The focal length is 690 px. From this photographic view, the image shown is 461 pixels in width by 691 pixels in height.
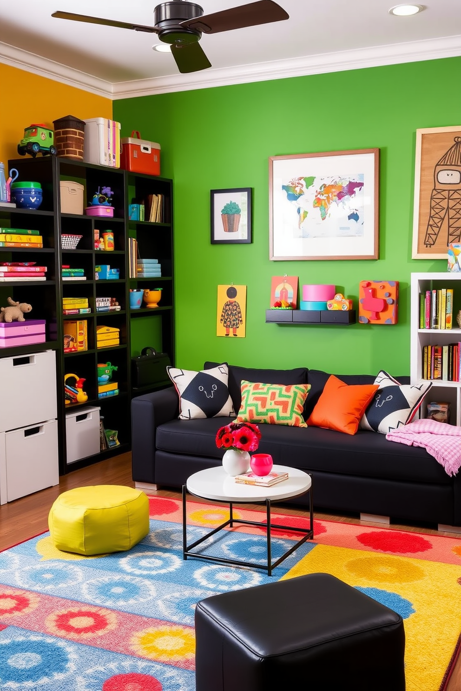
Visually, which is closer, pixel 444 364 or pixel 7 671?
pixel 7 671

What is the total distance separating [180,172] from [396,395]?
261 cm

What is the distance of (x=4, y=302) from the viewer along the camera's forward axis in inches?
181

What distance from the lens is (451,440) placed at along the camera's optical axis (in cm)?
364

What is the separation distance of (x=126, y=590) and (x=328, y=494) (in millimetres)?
1372

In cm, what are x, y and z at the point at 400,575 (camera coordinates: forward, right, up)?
(309, 76, -103)

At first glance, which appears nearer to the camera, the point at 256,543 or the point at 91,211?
the point at 256,543

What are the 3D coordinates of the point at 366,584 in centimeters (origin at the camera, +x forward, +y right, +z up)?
(300, 59, -104)

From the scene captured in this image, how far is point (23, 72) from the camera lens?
473cm

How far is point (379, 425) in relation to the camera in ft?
13.3

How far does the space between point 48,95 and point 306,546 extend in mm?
3609

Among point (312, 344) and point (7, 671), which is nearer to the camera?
point (7, 671)

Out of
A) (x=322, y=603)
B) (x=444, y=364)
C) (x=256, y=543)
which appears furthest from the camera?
(x=444, y=364)

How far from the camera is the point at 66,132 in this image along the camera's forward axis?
15.4ft

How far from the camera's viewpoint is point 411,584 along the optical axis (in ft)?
9.83

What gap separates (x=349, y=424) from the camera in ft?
13.4

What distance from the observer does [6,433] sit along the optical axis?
4.17 m

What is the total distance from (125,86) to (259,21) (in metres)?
2.73

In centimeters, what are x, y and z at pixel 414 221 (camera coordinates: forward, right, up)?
(462, 124, 83)

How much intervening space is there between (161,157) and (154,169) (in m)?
0.22

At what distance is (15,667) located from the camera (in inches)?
94.7

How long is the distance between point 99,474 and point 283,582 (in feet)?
8.70

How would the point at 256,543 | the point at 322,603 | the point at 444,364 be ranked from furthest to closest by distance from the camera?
1. the point at 444,364
2. the point at 256,543
3. the point at 322,603
